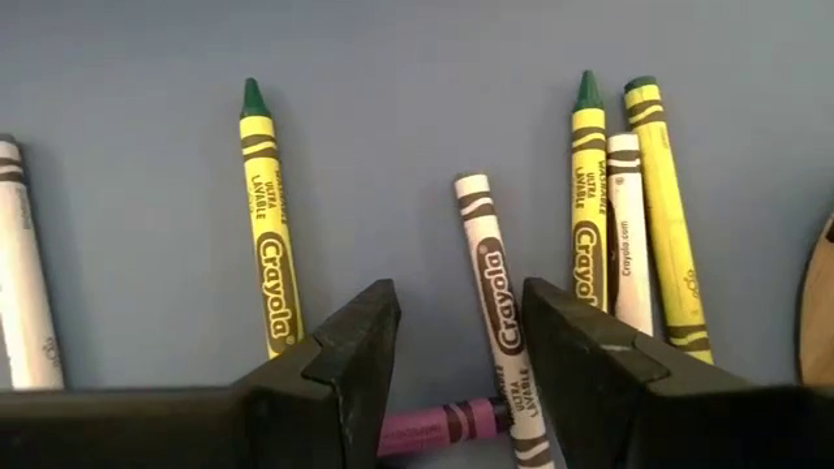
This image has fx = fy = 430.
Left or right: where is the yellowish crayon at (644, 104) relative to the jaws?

right

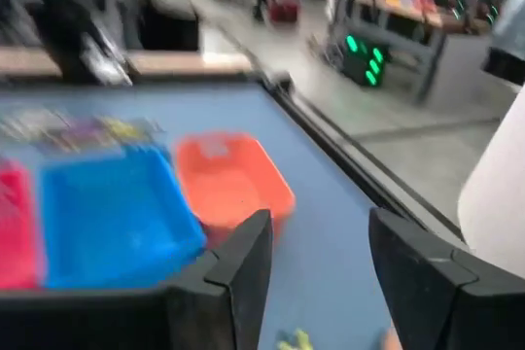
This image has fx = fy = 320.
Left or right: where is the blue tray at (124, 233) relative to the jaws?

left

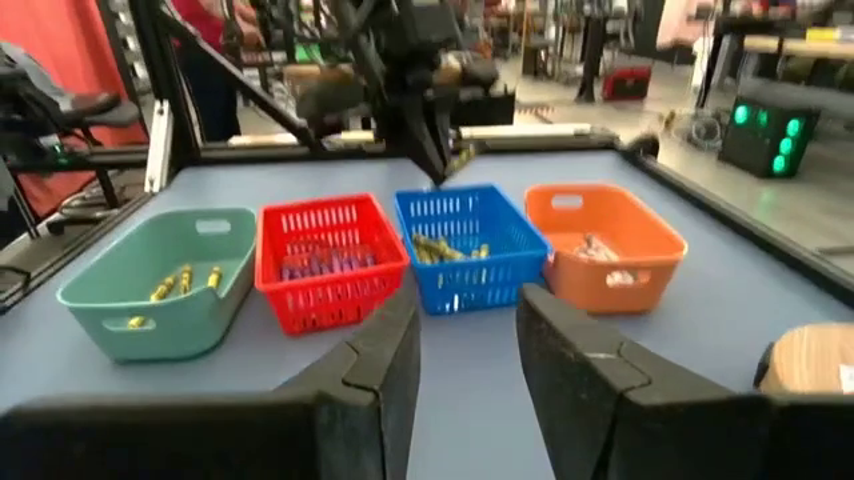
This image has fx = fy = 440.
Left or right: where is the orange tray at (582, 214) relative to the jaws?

right

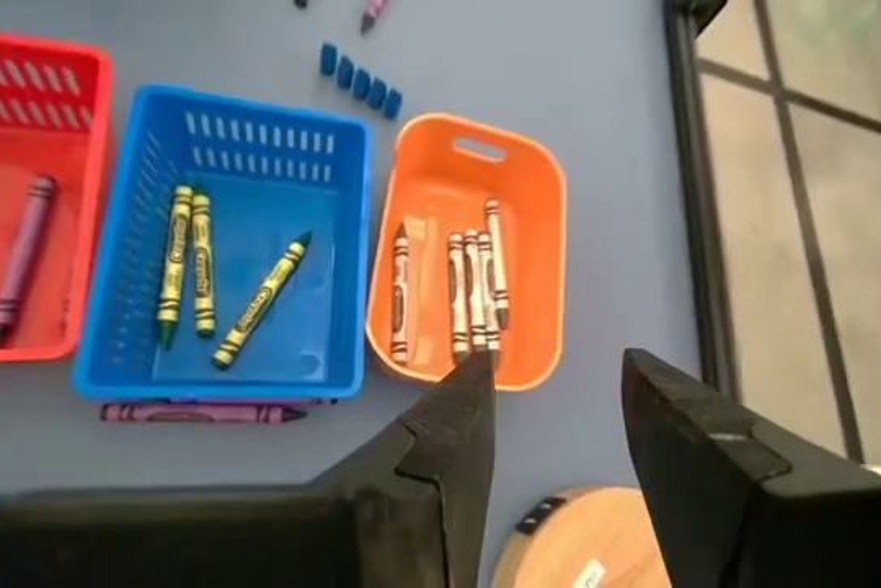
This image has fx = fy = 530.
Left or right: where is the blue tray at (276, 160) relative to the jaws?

left

